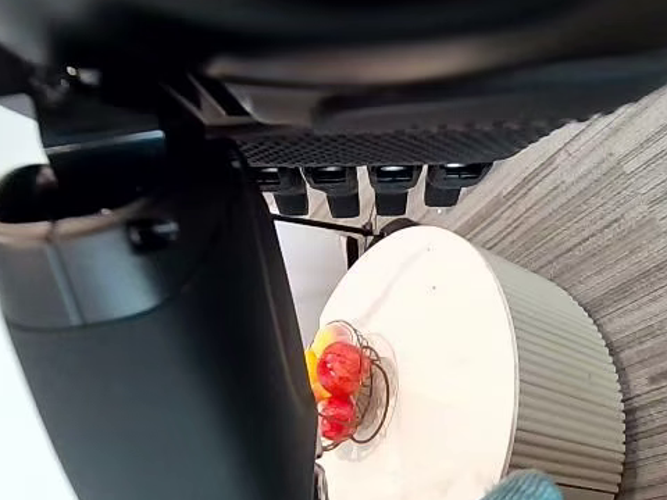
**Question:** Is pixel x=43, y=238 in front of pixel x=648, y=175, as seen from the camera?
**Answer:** yes

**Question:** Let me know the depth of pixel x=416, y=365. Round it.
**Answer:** Pixel x=416, y=365 is at a depth of 60cm.

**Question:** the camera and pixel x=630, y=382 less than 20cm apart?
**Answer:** no

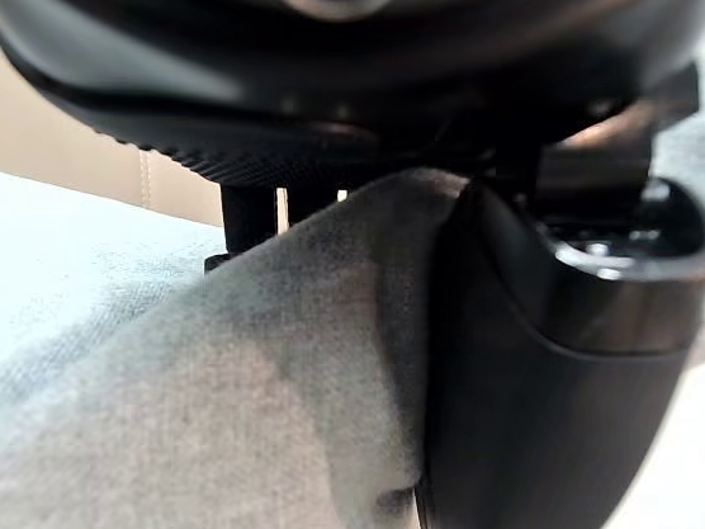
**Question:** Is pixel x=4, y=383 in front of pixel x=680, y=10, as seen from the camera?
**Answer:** no

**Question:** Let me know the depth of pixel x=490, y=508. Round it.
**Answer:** Pixel x=490, y=508 is at a depth of 6cm.

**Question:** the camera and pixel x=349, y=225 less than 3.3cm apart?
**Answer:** no

